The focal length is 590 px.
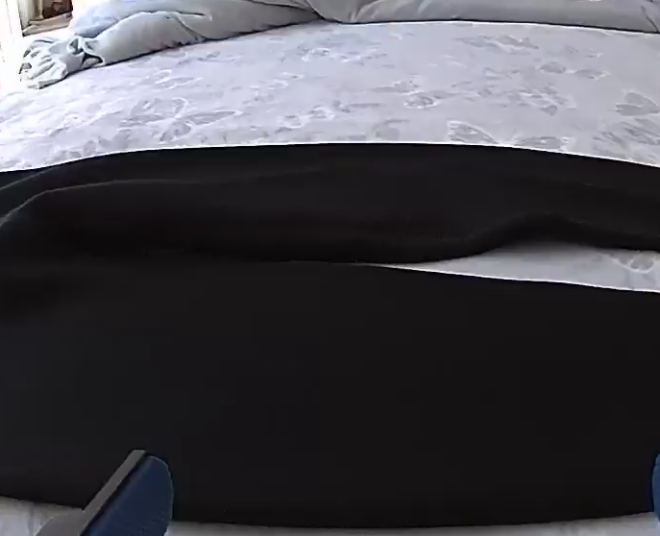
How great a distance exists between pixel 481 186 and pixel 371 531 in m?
0.286

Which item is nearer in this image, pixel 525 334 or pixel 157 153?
pixel 525 334

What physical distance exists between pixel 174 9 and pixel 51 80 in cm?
27.3

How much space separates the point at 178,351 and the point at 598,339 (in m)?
0.231

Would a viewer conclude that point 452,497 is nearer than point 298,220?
Yes

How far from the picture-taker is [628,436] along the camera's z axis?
241mm

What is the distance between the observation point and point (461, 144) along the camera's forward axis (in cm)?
55.4

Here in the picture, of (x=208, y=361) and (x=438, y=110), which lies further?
(x=438, y=110)

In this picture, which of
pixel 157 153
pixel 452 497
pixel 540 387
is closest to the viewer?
pixel 452 497

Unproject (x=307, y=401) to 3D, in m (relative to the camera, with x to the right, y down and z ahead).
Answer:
(-0.011, 0.064, 0.283)

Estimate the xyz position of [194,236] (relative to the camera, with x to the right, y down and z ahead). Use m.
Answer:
(-0.093, -0.021, 0.397)

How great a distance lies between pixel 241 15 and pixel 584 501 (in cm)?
106.1

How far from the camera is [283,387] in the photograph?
0.959ft

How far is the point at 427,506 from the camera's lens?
9.05 inches

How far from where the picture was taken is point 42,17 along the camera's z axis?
6.562 feet

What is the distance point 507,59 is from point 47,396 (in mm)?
792

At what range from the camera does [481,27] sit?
1026mm

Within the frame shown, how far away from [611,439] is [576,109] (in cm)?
49.4

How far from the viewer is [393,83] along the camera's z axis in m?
0.743

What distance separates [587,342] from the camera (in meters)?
0.295

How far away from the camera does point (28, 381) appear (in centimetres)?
30.2

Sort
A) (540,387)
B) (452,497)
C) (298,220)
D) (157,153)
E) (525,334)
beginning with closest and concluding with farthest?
1. (452,497)
2. (540,387)
3. (525,334)
4. (298,220)
5. (157,153)

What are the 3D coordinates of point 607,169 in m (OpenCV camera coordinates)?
(0.235, -0.086, 0.461)
